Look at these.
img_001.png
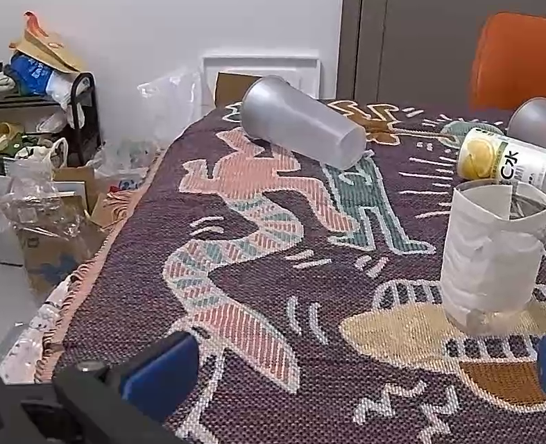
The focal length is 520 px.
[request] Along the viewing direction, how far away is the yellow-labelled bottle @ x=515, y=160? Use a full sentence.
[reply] The yellow-labelled bottle @ x=515, y=160 is at a depth of 49.7cm.
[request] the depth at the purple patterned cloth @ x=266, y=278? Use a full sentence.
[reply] From where the picture was taken, the purple patterned cloth @ x=266, y=278 is about 40.9cm away.
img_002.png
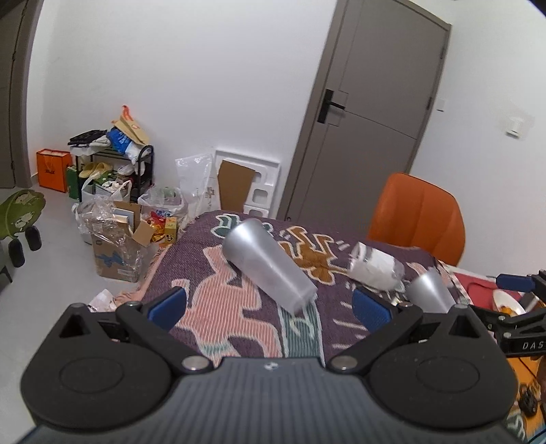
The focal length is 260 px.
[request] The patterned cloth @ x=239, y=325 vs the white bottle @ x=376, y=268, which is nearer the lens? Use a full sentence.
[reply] Depth-wise, of the patterned cloth @ x=239, y=325 and the white bottle @ x=376, y=268, the nearer is the patterned cloth.
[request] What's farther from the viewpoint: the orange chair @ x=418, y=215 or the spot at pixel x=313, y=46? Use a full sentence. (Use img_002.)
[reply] Comparing the spot at pixel x=313, y=46 and the orange chair @ x=418, y=215, the more distant object is the spot at pixel x=313, y=46.
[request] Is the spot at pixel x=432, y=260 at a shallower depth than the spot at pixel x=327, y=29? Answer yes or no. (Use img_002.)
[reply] yes
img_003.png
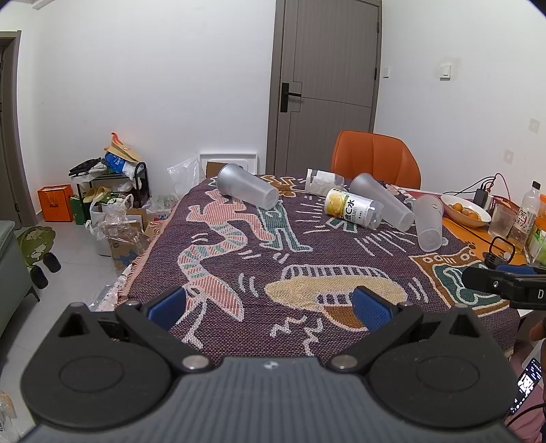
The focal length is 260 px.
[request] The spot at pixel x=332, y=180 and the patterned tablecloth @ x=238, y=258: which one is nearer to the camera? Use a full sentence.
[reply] Out of the spot at pixel x=332, y=180 and the patterned tablecloth @ x=238, y=258, closest to the camera is the patterned tablecloth @ x=238, y=258.
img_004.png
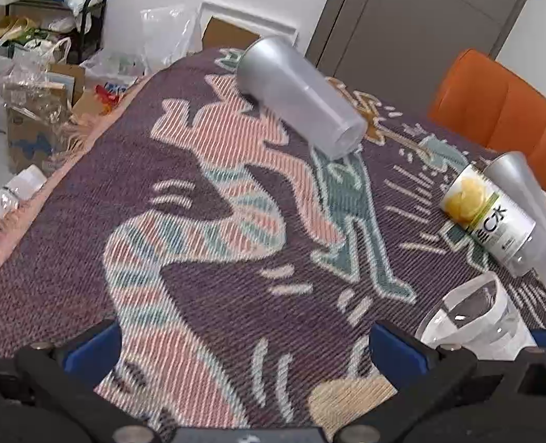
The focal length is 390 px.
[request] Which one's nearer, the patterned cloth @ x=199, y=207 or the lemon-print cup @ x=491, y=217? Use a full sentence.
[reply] Looking at the patterned cloth @ x=199, y=207 and the lemon-print cup @ x=491, y=217, what sits nearer the lens is the patterned cloth.
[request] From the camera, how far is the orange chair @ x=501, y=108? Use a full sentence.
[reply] The orange chair @ x=501, y=108 lies at roughly 86.4cm from the camera.
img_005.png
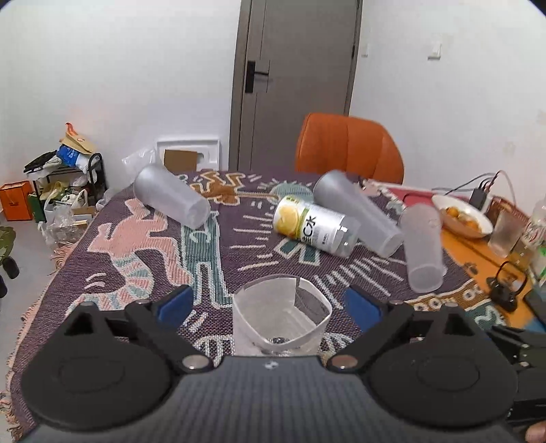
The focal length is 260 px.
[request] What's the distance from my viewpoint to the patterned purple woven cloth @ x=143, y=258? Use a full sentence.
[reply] In camera coordinates, the patterned purple woven cloth @ x=143, y=258 has a depth of 33.0cm.
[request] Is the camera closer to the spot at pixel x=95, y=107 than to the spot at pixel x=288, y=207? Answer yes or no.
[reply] no
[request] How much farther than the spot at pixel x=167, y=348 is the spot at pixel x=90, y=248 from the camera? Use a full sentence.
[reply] The extra depth of the spot at pixel x=90, y=248 over the spot at pixel x=167, y=348 is 26.4cm.
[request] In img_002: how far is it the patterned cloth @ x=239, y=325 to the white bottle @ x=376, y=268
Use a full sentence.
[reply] The segment joining the patterned cloth @ x=239, y=325 and the white bottle @ x=376, y=268 has a length of 26.0cm.
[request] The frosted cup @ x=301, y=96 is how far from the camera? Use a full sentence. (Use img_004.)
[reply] The z-distance from the camera to the frosted cup @ x=301, y=96 is 39.0cm.
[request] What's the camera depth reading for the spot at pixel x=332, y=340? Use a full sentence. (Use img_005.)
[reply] In camera coordinates, the spot at pixel x=332, y=340 has a depth of 25.5cm.
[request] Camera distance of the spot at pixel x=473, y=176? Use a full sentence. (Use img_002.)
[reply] The z-distance from the camera to the spot at pixel x=473, y=176 is 102.1cm.
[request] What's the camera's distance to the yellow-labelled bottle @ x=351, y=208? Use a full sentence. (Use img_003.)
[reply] The distance from the camera to the yellow-labelled bottle @ x=351, y=208 comes out to 52.6cm.
